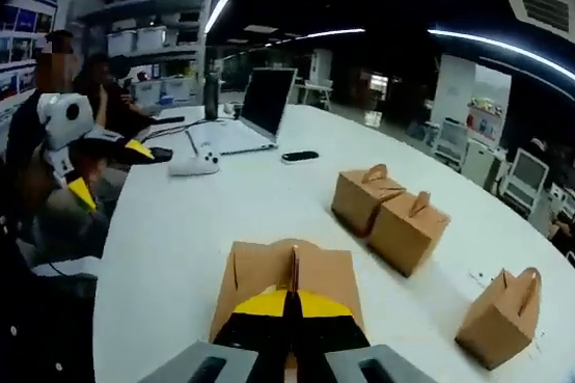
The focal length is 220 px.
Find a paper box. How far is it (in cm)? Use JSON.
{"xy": [361, 191], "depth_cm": 34.9}
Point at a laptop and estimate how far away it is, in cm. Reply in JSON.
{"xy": [252, 132], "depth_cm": 79.7}
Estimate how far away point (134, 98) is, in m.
1.58
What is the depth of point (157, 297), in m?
0.21
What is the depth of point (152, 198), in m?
0.38
